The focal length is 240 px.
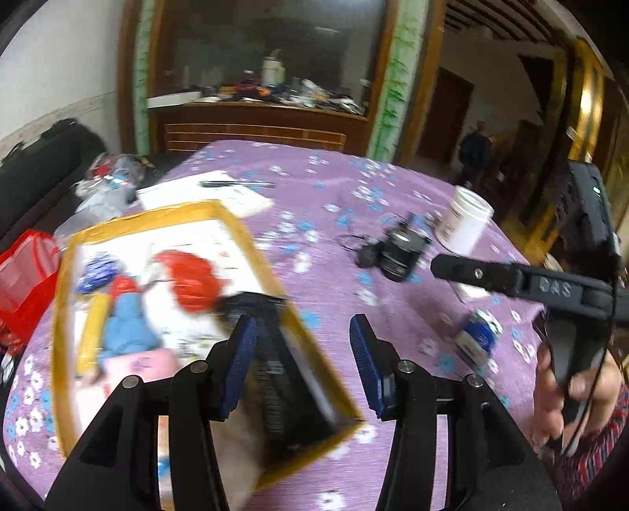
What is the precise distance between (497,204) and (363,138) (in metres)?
2.333

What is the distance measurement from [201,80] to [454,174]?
4.002 meters

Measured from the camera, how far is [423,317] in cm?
26.9

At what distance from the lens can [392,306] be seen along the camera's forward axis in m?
0.276

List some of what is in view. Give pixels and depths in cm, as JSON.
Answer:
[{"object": "box", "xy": [244, 232], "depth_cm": 26.9}]

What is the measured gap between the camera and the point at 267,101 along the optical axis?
1.034 metres

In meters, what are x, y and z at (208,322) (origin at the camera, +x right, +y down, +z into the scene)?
(-0.080, 0.055, 0.193)

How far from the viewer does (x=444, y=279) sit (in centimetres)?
14.0

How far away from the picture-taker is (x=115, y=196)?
0.763 m

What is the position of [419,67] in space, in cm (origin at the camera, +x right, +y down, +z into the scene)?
(64.6, -104.7, 90.7)

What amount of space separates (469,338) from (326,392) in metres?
0.186

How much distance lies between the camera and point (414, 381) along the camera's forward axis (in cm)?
6.6

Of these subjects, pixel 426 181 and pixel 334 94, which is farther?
pixel 334 94

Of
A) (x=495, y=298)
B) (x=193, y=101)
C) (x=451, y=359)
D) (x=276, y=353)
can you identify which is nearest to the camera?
(x=276, y=353)

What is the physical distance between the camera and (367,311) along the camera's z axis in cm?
26.7

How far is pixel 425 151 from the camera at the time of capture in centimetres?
392.5

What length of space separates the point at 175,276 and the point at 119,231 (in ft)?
0.519

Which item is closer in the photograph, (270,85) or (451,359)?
(451,359)
